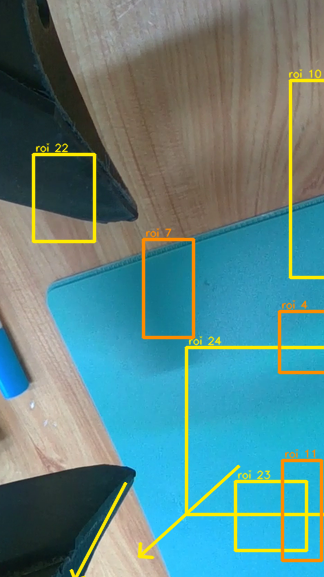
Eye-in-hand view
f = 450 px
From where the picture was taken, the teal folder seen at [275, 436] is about 7.1 inches away.
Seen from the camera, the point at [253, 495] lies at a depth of 7.6 inches.
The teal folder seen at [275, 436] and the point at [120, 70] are 5.8 inches apart.
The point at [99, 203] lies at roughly 5.2 inches from the camera.
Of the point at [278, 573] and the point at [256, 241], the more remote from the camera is the point at [278, 573].
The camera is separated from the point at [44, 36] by 3.2 inches.
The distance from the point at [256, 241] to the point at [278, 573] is 6.5 inches.
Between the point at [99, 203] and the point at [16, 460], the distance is 6.0 inches.
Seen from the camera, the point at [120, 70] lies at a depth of 6.1 inches.
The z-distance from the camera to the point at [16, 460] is 8.7 inches.
